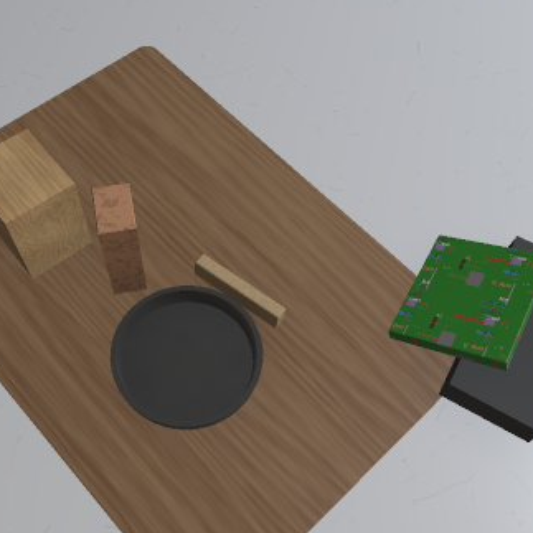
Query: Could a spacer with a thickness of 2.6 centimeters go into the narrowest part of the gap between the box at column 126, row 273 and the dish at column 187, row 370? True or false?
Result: false
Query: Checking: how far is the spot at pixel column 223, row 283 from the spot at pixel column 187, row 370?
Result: around 6.3 centimeters
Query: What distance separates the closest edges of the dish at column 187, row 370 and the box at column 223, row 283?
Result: around 0.7 centimeters
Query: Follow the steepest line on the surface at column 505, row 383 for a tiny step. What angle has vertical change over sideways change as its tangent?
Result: around 0°
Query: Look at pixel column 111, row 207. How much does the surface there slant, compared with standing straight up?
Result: around 90°
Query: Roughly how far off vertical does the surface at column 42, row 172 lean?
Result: around 90°
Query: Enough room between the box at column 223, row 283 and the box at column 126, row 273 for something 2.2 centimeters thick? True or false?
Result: true
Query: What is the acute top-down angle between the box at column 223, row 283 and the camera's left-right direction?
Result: around 35°
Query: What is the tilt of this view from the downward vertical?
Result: around 31°
